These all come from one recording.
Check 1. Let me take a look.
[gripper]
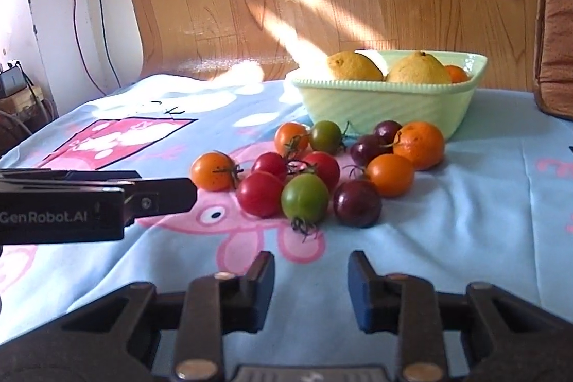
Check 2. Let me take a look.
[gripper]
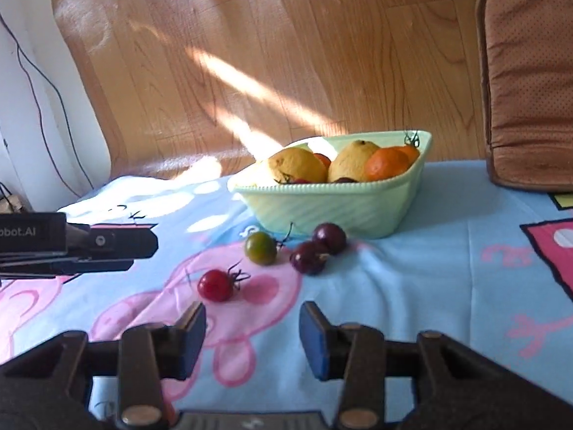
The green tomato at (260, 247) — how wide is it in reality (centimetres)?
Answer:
2.8 centimetres
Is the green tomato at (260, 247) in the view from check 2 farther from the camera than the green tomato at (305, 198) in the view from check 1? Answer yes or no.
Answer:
Yes
